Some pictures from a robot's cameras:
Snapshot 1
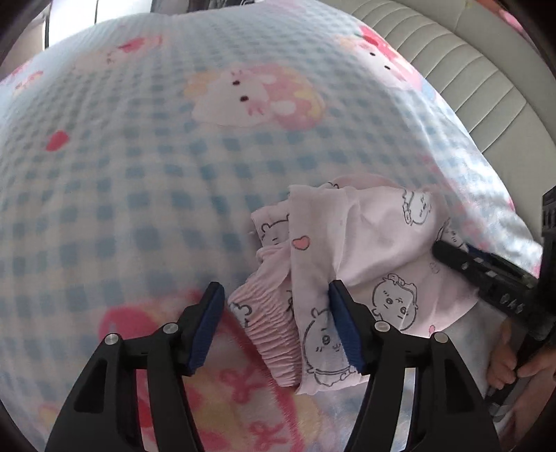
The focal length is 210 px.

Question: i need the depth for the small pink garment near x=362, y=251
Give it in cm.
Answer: 11.9

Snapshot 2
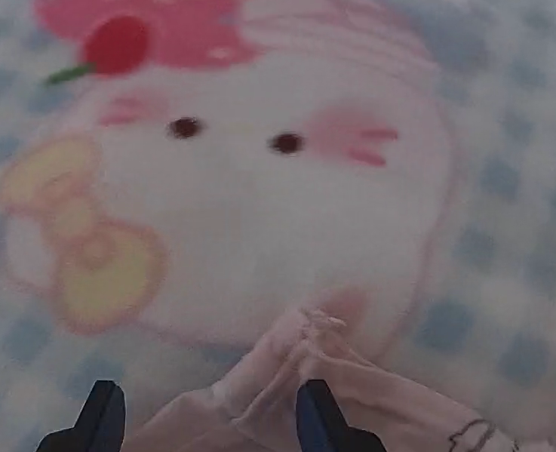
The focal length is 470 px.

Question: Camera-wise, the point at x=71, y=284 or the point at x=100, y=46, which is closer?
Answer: point at x=71, y=284

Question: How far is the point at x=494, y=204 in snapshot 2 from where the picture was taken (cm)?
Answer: 15.0

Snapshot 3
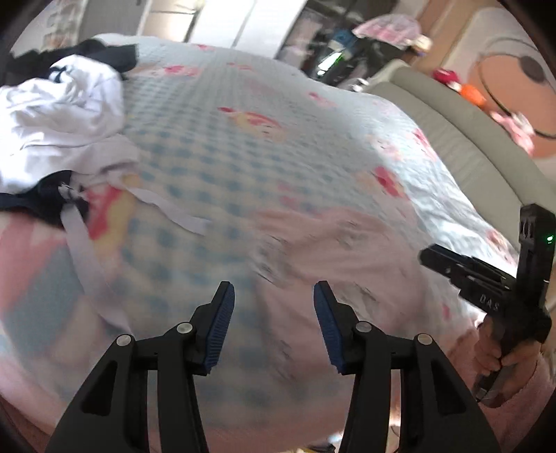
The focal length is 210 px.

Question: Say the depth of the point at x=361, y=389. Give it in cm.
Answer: 4.3

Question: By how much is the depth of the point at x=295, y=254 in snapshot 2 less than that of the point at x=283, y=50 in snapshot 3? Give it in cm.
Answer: 127.7

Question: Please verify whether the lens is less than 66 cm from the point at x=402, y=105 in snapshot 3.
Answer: Nope.

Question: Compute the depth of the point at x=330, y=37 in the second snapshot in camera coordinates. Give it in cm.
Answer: 18.0

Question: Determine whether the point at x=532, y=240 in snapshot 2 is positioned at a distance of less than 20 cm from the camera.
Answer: Yep.

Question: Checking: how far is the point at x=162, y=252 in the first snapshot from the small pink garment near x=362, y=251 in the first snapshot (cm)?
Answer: 11.7

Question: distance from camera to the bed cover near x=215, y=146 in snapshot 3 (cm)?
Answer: 26.2

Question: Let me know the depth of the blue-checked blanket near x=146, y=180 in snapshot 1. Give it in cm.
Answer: 13.1

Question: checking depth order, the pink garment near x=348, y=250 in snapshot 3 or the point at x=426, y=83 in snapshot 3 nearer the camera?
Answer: pink garment near x=348, y=250 in snapshot 3

